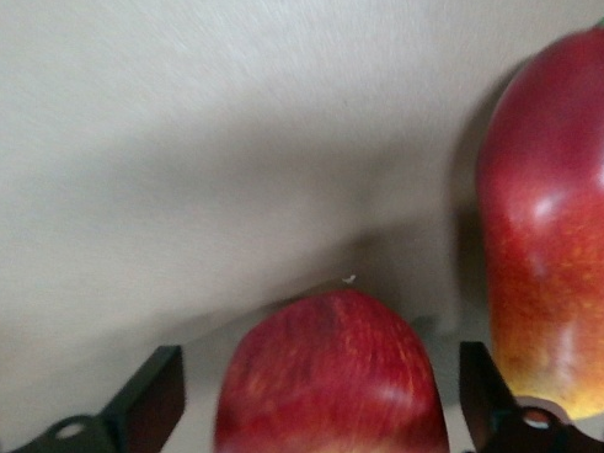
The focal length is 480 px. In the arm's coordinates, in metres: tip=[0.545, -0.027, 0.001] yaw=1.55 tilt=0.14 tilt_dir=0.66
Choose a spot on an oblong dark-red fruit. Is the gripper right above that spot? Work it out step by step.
Oblong dark-red fruit: pixel (597, 220)
Going straight down, the gripper lands at: (323, 336)
Error right in the image ≈ 0.070 m
Error up in the image ≈ 0.057 m
Image right, in the arm's axes = (cos(yaw), sin(yaw)) = (cos(1.55), sin(1.55)) = (0.021, 1.000)
Image up, in the arm's axes = (-sin(yaw), cos(yaw)) = (-1.000, 0.021)
Move = error right × image right + error up × image up = 0.070 × (0.021, 1.000) + 0.057 × (-1.000, 0.021) = (-0.056, 0.071) m
New position = tip + move = (0.545, -0.027) + (-0.056, 0.071) = (0.489, 0.044) m
Length of the move = √((-0.056)² + 0.071²) = 0.090 m
Lined up (within 0.02 m)? 0.090 ≥ 0.02, so no
